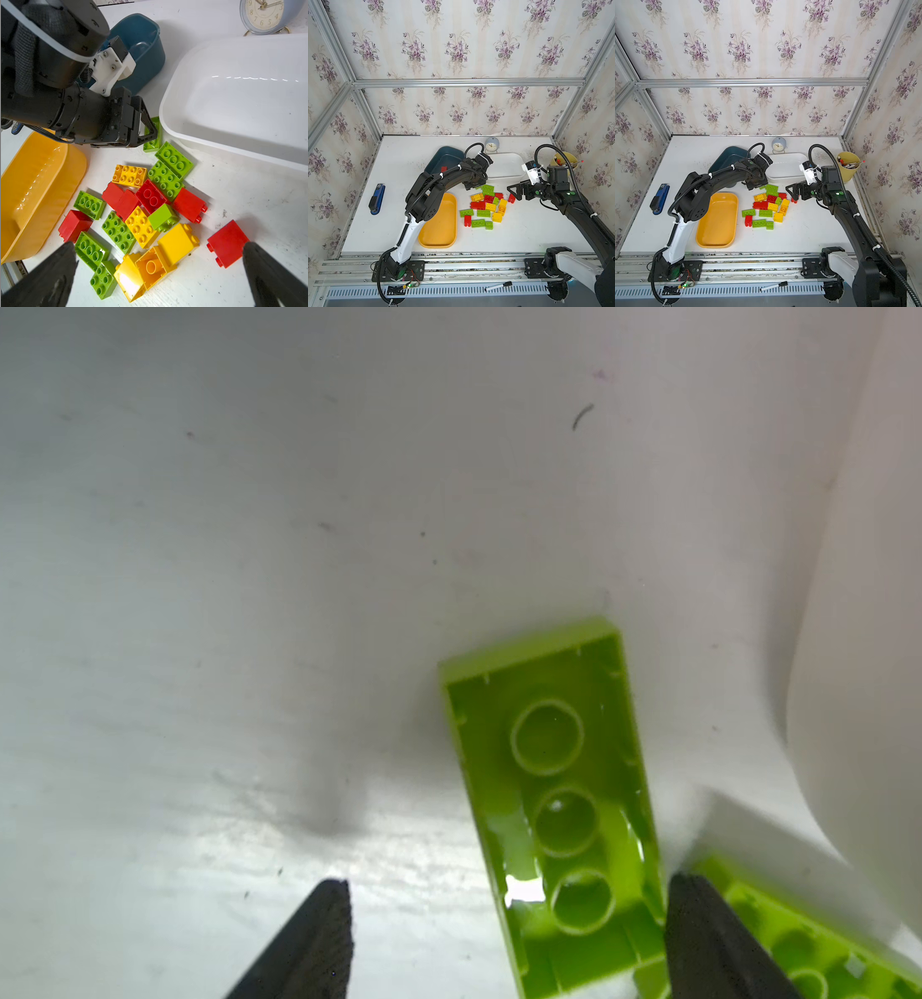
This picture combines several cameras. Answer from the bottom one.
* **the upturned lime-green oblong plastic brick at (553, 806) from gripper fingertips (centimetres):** 2
